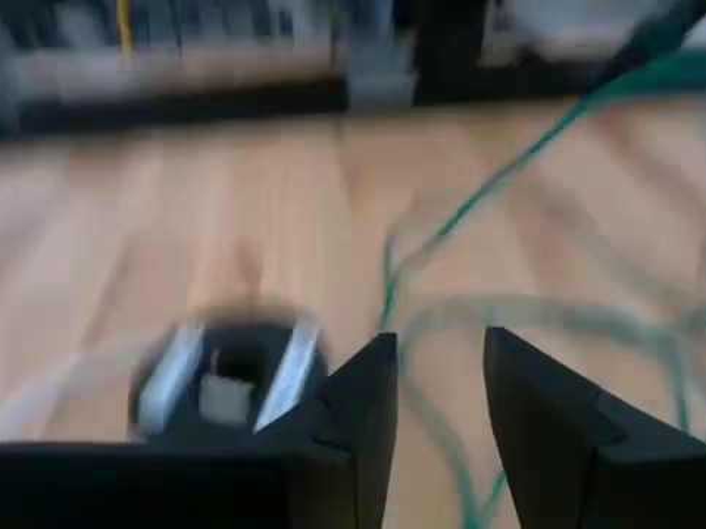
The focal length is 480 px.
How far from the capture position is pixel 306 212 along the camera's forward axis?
29.2 centimetres

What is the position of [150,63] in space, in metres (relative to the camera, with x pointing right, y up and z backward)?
(-0.198, 0.198, -0.491)

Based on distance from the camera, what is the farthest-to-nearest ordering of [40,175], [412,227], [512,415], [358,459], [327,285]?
[40,175]
[412,227]
[327,285]
[512,415]
[358,459]

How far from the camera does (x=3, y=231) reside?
0.985ft

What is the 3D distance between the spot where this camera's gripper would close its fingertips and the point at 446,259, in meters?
0.148

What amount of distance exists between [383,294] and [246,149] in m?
0.178

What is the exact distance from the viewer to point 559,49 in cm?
38.9

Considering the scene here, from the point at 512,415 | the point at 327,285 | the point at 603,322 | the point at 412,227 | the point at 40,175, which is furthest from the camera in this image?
the point at 40,175

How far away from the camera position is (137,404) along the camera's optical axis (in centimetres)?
16.4

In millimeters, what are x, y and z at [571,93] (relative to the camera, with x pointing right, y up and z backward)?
(177, 139, -370)

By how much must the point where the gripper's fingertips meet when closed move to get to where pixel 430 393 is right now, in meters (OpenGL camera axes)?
(0.010, -0.033, -0.086)

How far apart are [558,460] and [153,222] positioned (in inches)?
10.91

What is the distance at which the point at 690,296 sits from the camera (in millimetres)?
217

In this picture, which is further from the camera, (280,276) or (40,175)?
(40,175)

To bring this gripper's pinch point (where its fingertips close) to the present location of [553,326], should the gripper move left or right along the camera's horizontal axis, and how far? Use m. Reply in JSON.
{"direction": "right", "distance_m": 0.071}

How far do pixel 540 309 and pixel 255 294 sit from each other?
0.140 meters

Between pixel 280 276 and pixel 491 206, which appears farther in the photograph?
pixel 491 206

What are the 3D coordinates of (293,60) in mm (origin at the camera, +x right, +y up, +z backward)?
(-57, 199, -474)

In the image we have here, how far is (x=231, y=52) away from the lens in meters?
0.502

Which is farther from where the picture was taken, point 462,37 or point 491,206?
point 462,37

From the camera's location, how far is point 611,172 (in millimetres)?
299

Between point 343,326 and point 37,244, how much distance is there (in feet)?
0.623

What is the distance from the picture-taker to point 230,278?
10.02 inches

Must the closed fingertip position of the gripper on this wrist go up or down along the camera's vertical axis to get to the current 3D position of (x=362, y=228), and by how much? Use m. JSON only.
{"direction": "up", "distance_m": 0.041}

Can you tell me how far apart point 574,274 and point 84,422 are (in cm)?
23.0

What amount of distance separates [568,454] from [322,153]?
301mm

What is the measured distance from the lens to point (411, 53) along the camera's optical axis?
0.374 metres
